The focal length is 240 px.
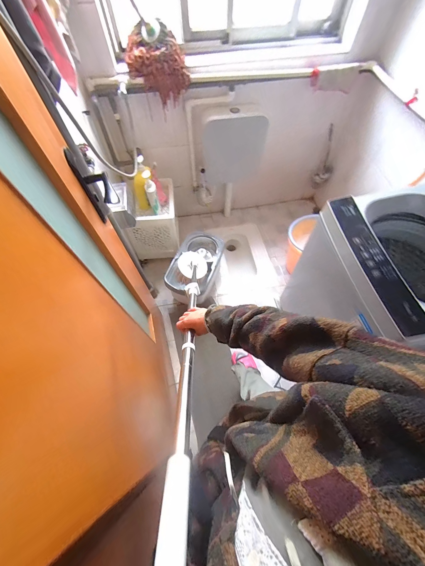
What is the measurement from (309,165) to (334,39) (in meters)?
0.674

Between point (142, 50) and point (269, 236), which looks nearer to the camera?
point (142, 50)

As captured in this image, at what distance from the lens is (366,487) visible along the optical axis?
0.154m

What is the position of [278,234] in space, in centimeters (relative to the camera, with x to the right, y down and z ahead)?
(54.7, -40.0, 195.1)

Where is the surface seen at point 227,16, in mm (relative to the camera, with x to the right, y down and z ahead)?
(71, -1251, 1111)

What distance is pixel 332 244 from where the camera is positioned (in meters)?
0.830

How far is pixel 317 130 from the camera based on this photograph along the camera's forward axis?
1.559m

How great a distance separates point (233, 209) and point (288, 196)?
47.4cm

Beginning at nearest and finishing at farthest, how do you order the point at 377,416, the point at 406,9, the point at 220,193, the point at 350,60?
the point at 377,416 < the point at 406,9 < the point at 350,60 < the point at 220,193

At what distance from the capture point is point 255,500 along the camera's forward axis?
0.695ft

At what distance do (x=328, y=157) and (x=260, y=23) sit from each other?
35.24 inches

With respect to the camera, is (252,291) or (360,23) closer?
(360,23)

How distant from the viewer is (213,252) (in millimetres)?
1692

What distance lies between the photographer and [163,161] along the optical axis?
5.056 feet

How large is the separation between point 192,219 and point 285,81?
107.5cm

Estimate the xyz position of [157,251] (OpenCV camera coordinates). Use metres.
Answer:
(-0.400, -0.228, 1.718)

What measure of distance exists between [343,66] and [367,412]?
5.663ft

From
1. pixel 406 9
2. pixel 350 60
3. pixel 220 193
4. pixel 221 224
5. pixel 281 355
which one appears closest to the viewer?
pixel 281 355

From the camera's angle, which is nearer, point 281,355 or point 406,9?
point 281,355

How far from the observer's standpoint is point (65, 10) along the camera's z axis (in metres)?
0.921

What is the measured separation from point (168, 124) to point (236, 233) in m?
0.923

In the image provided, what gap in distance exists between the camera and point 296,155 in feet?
5.628

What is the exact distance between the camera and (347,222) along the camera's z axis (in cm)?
79.2
